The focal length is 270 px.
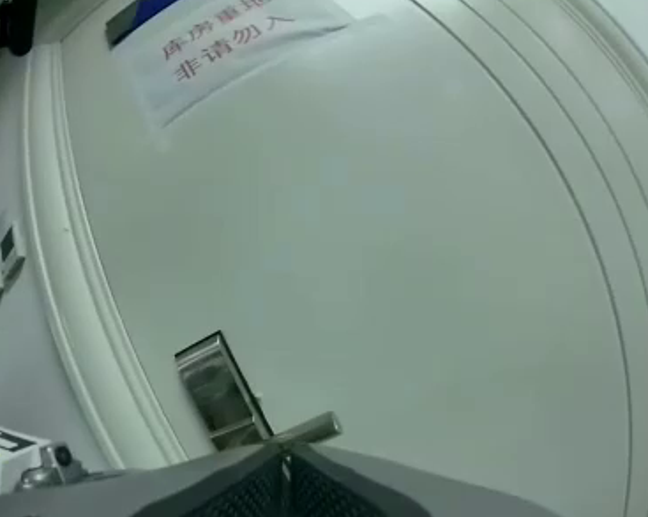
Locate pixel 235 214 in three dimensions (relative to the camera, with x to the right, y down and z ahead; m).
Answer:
(-0.098, -0.052, 0.295)

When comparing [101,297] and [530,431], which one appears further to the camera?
[101,297]

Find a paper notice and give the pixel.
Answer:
[230, 34]

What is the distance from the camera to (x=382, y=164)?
29.2 cm

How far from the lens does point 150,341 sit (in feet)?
0.908

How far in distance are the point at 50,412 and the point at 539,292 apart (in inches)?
27.30

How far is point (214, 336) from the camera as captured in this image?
27.0 cm

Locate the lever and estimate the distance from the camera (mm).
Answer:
(318, 433), 190 mm

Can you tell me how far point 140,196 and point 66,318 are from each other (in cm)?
20.3

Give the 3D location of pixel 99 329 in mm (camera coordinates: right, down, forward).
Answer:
(-299, 81, 274)

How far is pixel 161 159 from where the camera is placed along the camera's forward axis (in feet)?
1.033

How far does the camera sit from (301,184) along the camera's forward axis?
0.967ft

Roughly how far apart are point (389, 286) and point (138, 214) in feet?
1.052

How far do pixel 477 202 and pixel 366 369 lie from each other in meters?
0.216

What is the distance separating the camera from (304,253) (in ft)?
0.925

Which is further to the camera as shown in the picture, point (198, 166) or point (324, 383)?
point (198, 166)

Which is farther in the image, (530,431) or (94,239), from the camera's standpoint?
(94,239)

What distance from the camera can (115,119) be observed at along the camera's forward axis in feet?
1.104

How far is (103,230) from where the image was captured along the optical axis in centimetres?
30.7
